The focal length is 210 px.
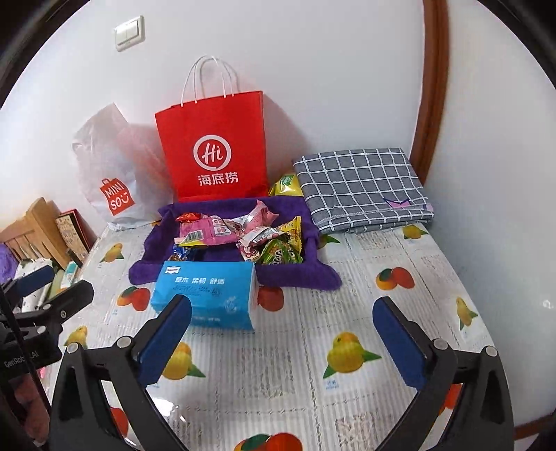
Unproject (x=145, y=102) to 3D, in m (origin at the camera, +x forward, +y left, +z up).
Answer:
(0.381, 0.350, 0.342)

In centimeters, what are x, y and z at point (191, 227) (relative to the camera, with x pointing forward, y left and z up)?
(37.6, 17.1, 1.6)

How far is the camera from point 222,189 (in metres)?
0.48

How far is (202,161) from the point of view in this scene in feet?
1.39

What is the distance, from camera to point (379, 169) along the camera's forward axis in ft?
1.69

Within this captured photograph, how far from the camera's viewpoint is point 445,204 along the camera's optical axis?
0.49m

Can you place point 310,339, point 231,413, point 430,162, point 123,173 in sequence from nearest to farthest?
point 231,413
point 310,339
point 123,173
point 430,162

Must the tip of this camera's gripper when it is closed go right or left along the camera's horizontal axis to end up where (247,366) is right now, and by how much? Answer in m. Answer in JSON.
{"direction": "left", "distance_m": 0.048}

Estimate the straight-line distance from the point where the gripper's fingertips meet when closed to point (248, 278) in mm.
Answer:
172

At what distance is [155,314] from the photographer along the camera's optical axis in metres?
0.30

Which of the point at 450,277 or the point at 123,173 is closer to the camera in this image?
the point at 450,277

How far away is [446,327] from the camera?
0.842 ft

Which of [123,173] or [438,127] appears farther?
[438,127]

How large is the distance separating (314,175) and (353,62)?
1.055ft

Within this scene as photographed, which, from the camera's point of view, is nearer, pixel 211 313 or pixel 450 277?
pixel 211 313

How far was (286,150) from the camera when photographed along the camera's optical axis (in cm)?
53.5

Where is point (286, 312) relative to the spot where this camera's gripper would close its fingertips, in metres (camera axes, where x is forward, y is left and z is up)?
(0.185, -0.005, -0.080)

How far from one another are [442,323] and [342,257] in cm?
22.9

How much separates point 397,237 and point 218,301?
386mm

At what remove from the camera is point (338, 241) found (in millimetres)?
424

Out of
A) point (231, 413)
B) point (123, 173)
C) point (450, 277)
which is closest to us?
point (231, 413)

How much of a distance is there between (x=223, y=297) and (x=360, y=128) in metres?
0.53

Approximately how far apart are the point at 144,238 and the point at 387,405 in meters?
0.58

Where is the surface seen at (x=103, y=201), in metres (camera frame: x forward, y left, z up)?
(0.407, 0.466, 0.090)

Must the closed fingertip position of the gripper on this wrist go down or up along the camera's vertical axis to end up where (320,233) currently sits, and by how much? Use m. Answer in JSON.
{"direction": "up", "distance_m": 0.041}

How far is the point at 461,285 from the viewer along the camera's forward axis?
318 millimetres

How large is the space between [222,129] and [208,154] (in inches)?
2.54
